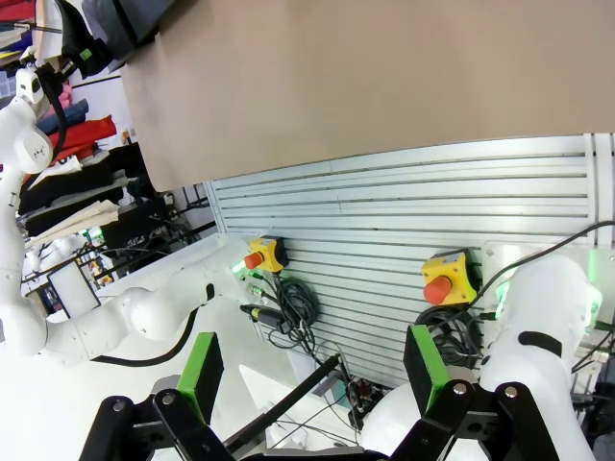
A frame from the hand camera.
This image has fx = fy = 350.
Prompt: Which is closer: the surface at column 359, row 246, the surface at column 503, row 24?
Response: The surface at column 503, row 24 is nearer.

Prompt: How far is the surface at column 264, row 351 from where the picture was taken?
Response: Approximately 122.1 cm.

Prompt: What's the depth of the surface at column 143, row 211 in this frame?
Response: Depth: 295.2 cm.

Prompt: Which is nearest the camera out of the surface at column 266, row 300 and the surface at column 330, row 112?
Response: Closer: the surface at column 330, row 112

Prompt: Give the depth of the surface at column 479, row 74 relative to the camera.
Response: 31.4 cm, roughly.

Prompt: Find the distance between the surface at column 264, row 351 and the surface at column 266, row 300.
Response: About 30.6 cm apart.

